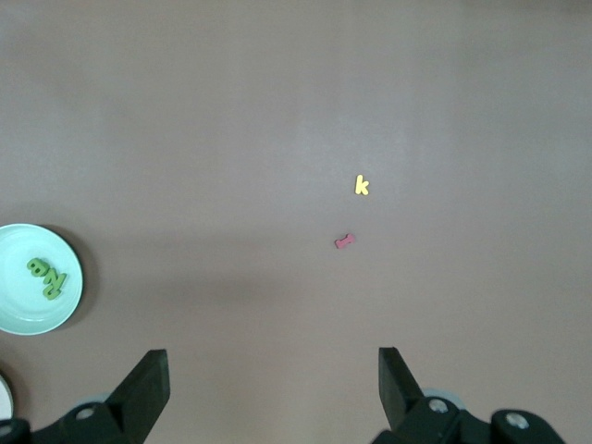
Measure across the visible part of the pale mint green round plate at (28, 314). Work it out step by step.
Physical span ~ 19.0 cm
Edges: (41, 227), (41, 333)
Span in the image = 333 - 227 = 106 px
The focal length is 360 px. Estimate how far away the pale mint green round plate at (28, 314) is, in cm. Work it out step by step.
Distance from the camera = focal length * physical span / span in the image = 360 * 19.0 / 106 = 64.5 cm
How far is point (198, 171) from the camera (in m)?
0.64
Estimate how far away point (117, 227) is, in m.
0.64
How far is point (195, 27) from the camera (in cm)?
61.3
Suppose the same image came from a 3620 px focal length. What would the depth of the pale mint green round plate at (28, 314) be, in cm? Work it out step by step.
Distance from the camera = focal length * physical span / span in the image = 3620 * 19.0 / 106 = 648.9 cm
